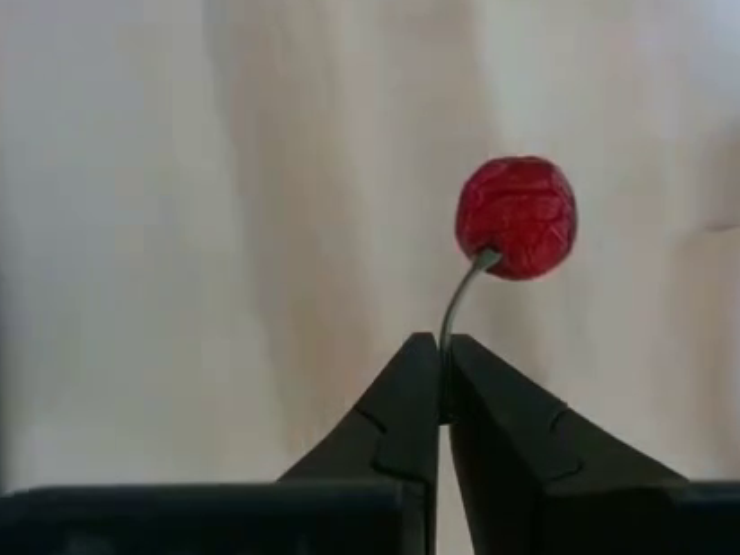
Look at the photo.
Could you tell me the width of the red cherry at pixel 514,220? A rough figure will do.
1 inch.

